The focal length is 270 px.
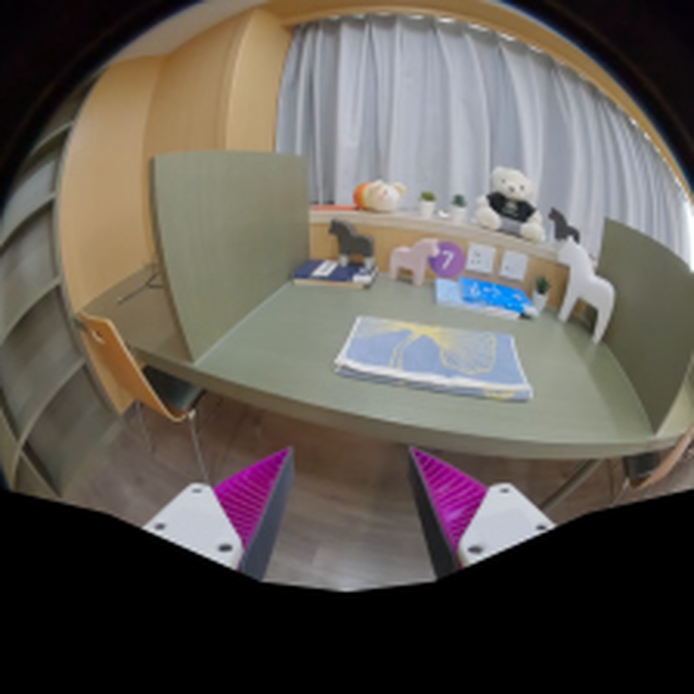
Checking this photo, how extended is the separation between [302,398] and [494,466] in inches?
43.83

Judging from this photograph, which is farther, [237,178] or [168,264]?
[237,178]

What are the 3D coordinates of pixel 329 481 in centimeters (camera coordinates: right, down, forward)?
(-7.7, 58.8, 107.3)

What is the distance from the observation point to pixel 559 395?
395 mm

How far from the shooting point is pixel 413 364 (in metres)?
0.47

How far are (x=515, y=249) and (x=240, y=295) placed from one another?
2.657 feet

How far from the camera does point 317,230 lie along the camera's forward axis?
34.06 inches

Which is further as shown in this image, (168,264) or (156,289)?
(156,289)

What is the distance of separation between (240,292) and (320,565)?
0.96m

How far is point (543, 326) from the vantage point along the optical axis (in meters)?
0.61

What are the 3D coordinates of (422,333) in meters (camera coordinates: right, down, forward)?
(0.157, -0.027, 0.551)

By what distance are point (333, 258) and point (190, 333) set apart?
584 mm

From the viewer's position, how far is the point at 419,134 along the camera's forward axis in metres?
0.95

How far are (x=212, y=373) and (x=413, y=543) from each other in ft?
3.10

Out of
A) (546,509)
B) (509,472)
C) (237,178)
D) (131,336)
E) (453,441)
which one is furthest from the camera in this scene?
(509,472)

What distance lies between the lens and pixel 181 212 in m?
0.36

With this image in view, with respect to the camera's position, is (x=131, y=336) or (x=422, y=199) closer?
(x=131, y=336)

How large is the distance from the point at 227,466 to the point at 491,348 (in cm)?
118.9

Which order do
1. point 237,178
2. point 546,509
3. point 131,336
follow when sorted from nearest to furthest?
point 237,178 → point 131,336 → point 546,509

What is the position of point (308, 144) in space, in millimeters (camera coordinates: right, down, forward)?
(-194, -996, 1049)

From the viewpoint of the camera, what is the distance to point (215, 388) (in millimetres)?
472

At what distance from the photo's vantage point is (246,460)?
3.738 feet

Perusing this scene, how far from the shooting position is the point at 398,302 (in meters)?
0.69
